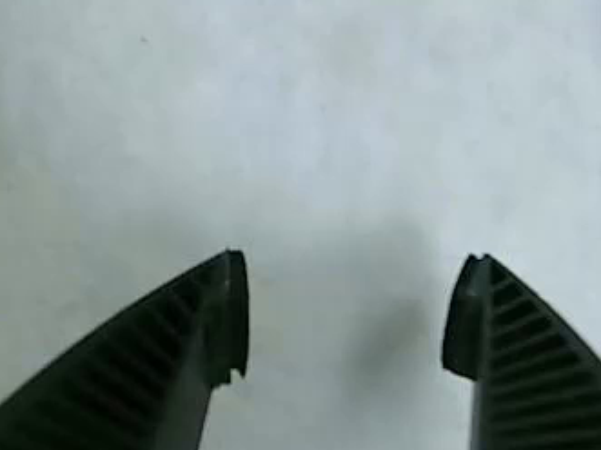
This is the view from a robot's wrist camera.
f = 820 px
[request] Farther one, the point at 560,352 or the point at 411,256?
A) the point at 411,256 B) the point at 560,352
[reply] A)
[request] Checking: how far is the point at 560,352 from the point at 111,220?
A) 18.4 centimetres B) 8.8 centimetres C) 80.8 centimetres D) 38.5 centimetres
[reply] B)
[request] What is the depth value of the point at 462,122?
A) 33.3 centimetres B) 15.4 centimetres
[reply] B)
